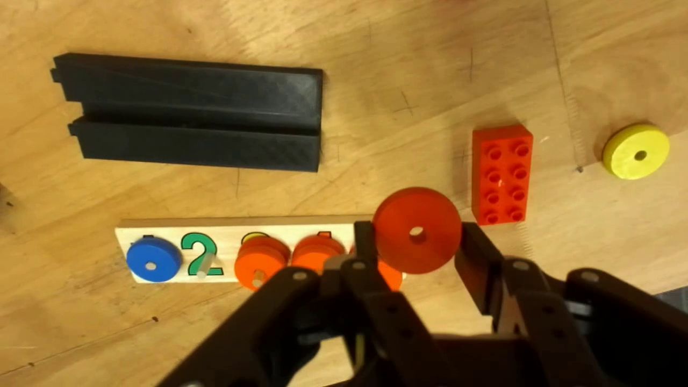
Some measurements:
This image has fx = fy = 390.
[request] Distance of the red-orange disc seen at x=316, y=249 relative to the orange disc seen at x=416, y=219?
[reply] 12.6cm
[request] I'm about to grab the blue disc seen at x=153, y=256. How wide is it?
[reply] 3.6cm
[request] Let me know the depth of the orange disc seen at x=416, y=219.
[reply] 15.9cm
